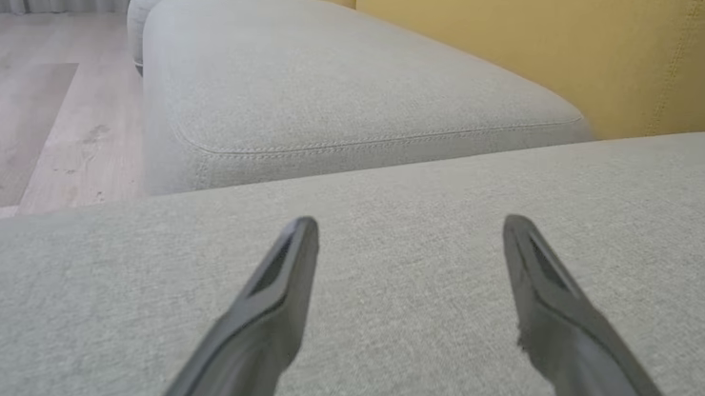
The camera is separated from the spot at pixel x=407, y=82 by 60 centimetres.
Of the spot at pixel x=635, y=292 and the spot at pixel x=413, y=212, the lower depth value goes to the spot at pixel x=635, y=292.
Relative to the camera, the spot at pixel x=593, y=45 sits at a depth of 66 centimetres.
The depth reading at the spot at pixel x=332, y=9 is 123 centimetres.
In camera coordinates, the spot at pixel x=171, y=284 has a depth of 21 centimetres.
